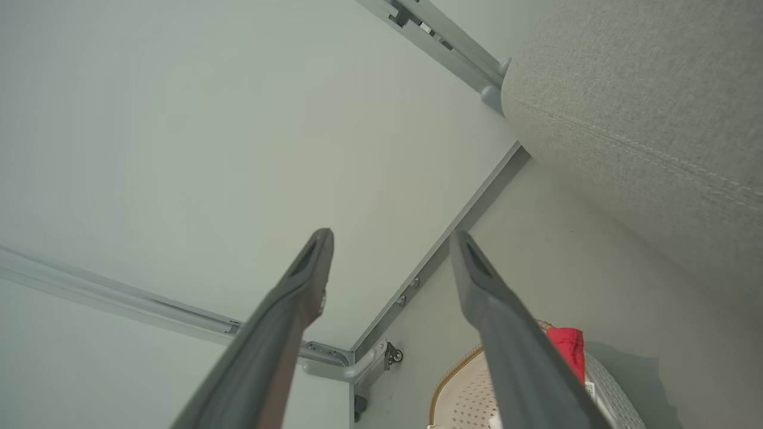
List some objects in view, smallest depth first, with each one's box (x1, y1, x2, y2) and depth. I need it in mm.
1. red cloth: [546, 328, 585, 383]; 326 mm
2. white laundry basket: [429, 346, 646, 429]; 520 mm
3. white rolling whiteboard: [0, 0, 516, 349]; 689 mm

